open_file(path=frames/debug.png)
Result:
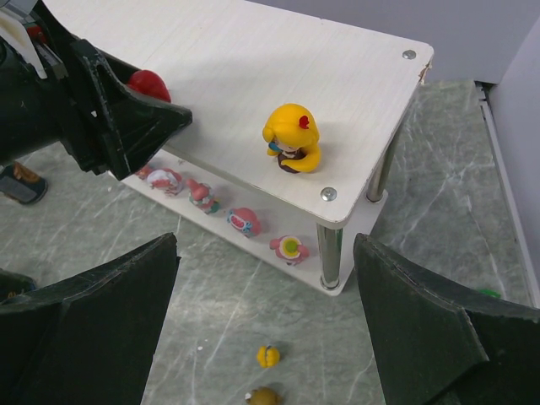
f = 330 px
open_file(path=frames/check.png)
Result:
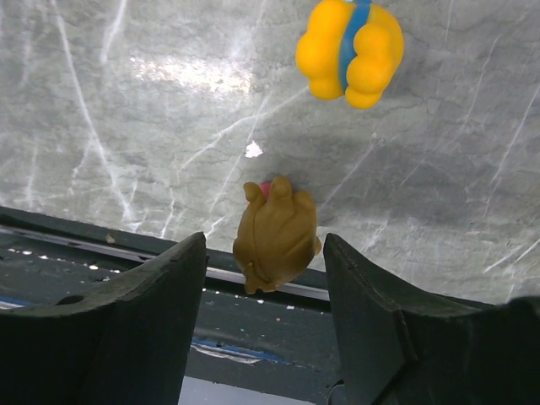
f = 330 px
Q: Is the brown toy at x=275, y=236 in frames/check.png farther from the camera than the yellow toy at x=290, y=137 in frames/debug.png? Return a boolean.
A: False
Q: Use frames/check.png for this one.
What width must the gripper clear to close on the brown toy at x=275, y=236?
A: 3.7 centimeters
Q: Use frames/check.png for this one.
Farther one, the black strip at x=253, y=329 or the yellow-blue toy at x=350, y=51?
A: The black strip
